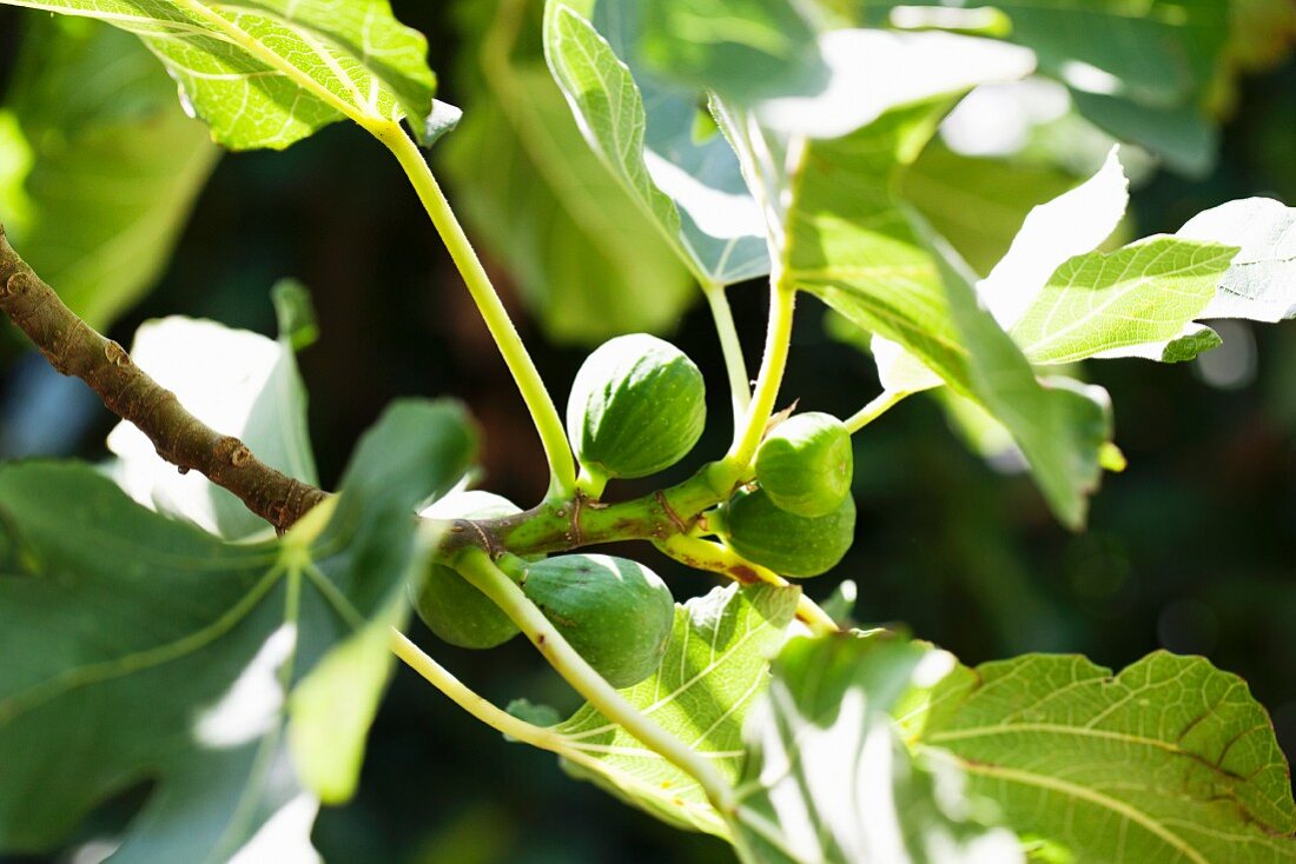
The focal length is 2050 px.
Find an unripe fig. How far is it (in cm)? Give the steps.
Position in the image: (606, 611)
Endpoints: (536, 563), (663, 653)
Apparent size = √((663 − 536)² + (653 − 563)²) = 156 px
Actual size ≈ 3.6 cm
Distance from the camera = focal length × actual size / apparent size = 2050 × 3.6 / 156 = 47.3 cm
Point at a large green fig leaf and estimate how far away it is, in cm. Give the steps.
Position in the image: (928, 298)
Endpoints: (804, 146), (1088, 492)
Apparent size = √((1088 − 804)² + (492 − 146)²) = 448 px
Actual size ≈ 9.0 cm
Distance from the camera = focal length × actual size / apparent size = 2050 × 9.0 / 448 = 41.2 cm
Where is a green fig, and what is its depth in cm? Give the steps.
Position in the image: (454, 590)
Endpoints: (461, 646), (464, 492)
Apparent size = √((464 − 461)² + (646 − 492)²) = 154 px
Actual size ≈ 3.6 cm
Distance from the camera = focal length × actual size / apparent size = 2050 × 3.6 / 154 = 47.9 cm
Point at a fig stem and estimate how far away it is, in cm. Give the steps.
Position in the image: (490, 311)
Endpoints: (394, 125), (573, 492)
Apparent size = √((573 − 394)² + (492 − 125)²) = 408 px
Actual size ≈ 9.8 cm
Distance from the camera = focal length × actual size / apparent size = 2050 × 9.8 / 408 = 49.2 cm
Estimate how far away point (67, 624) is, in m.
0.420
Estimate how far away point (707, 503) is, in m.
0.489
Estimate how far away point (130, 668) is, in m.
0.422
